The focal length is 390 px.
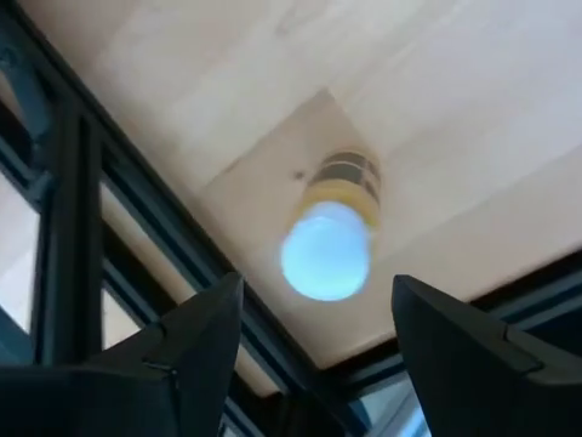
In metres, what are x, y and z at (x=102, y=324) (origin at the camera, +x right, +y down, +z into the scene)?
(-0.076, 0.043, 0.155)

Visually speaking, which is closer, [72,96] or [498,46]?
[498,46]

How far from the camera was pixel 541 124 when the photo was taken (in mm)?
186

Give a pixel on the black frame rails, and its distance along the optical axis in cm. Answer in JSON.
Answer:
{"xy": [81, 208], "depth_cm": 17.8}

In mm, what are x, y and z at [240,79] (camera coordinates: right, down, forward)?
(-26, -73, 205)

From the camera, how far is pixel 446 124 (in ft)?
0.637

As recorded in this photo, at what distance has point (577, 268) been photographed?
20.5 centimetres

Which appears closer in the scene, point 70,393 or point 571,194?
point 70,393

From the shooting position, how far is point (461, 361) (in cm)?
7.3

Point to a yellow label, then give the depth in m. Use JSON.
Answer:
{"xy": [344, 196], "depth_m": 0.140}

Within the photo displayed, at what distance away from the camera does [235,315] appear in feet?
0.306

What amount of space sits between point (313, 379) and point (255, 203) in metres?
0.118

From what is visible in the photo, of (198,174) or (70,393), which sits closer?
(70,393)

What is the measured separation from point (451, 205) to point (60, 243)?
0.616ft

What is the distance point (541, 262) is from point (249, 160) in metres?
0.166

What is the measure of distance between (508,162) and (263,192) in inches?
4.99

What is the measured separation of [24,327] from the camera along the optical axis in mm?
304

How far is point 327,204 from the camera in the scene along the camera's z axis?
5.25 inches

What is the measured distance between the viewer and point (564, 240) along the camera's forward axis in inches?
8.03
